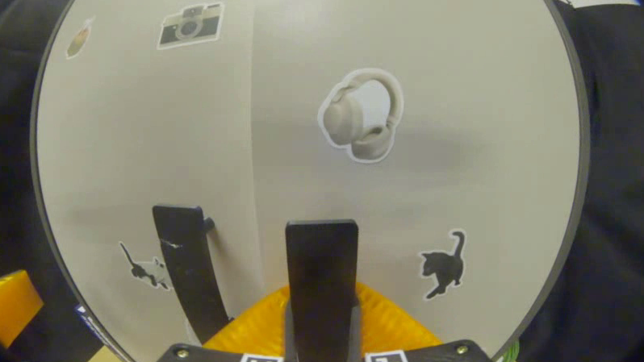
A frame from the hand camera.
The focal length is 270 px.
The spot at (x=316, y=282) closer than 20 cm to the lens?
Yes.

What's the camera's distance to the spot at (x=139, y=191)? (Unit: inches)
It's 5.8 in away.

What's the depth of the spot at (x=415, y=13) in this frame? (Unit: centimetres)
I'd estimate 11.9 cm.

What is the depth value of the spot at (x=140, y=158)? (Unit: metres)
That's 0.142 m.

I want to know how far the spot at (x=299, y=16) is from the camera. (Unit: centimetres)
Its depth is about 12.2 cm.

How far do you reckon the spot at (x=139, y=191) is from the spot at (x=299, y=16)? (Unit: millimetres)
Roughly 165 mm.

